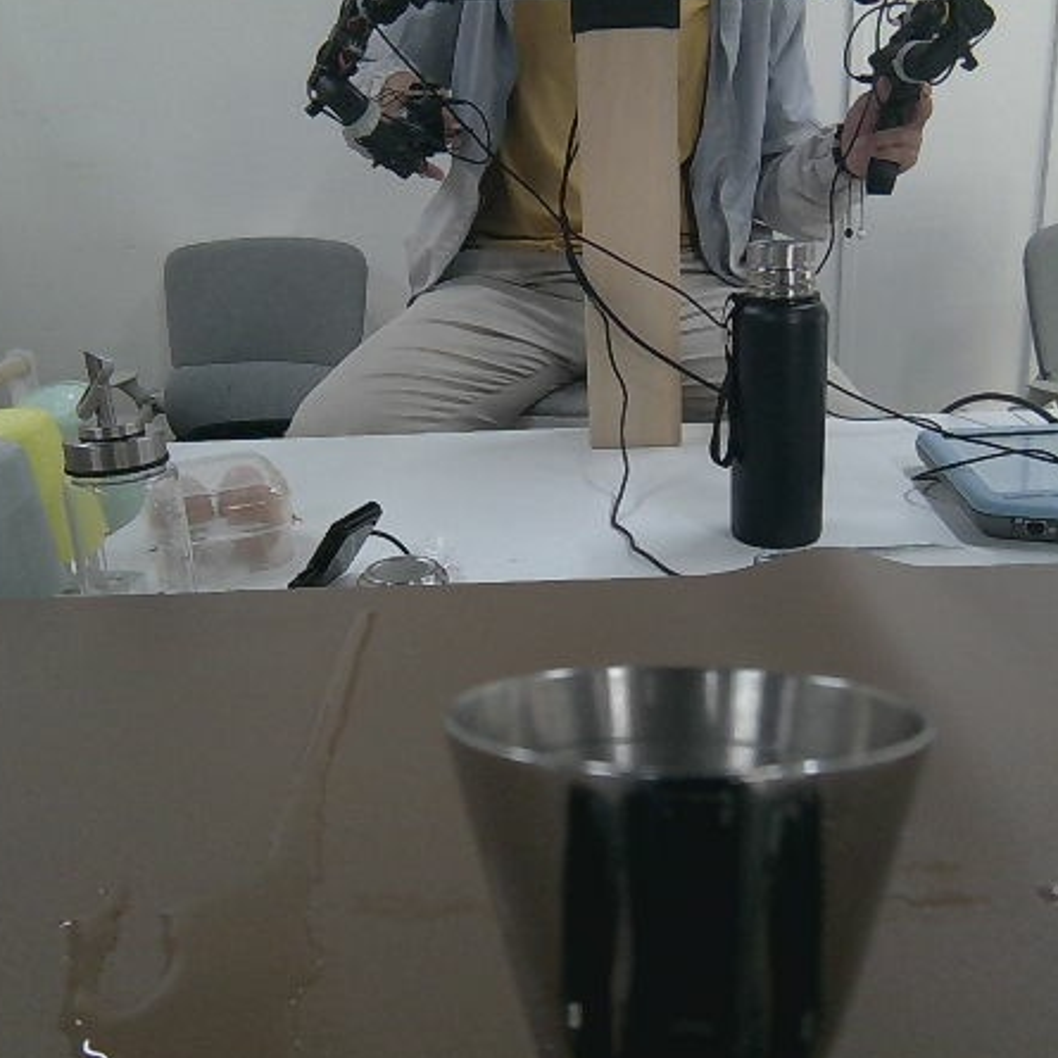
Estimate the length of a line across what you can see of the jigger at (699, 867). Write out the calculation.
Physical size ≈ 7.9 cm
Endpoints: (486, 867), (888, 867)
Apparent size = 888 − 486 = 402 px
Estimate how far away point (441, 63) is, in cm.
145.5
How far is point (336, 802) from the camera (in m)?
0.360
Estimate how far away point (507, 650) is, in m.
0.459
